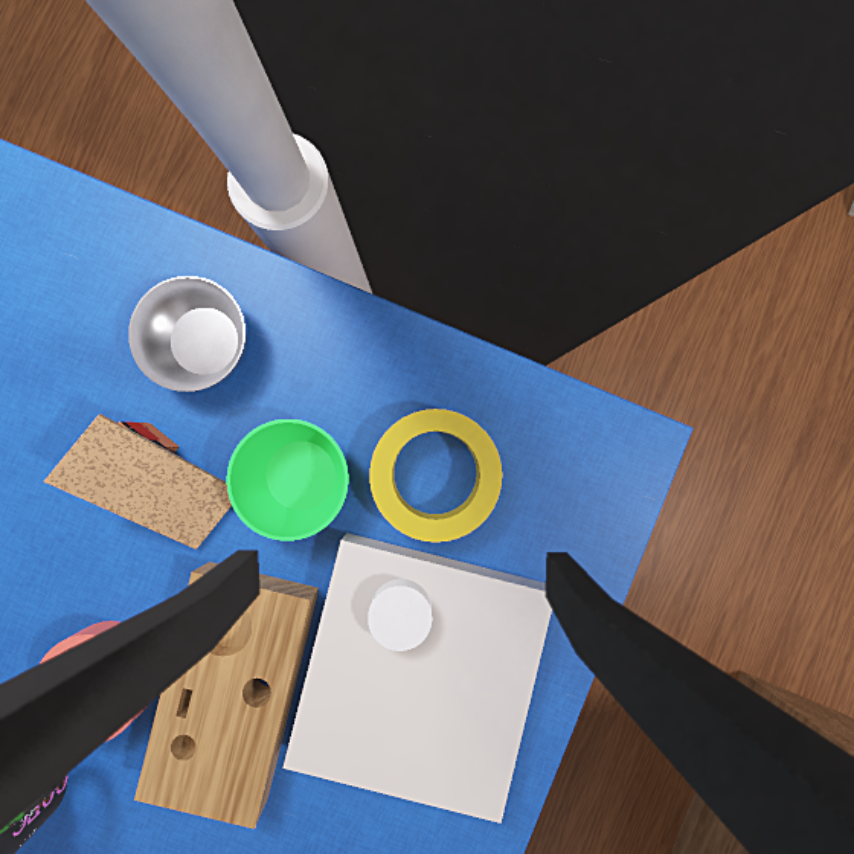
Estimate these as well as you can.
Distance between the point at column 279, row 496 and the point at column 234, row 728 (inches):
7.5
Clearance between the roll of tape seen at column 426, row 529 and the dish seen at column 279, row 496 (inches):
0.7
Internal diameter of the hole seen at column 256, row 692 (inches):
0.9
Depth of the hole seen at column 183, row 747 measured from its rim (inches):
0.6
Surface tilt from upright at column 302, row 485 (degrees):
90
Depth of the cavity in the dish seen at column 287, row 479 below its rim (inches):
1.3
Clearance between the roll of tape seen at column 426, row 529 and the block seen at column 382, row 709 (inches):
0.6
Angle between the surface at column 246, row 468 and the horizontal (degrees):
65
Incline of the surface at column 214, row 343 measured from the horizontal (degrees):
0
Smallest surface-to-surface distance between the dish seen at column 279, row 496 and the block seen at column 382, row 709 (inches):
0.8
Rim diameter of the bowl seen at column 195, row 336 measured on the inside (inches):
3.8
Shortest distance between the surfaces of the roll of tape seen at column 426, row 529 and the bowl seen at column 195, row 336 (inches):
5.4
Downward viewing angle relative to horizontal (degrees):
88
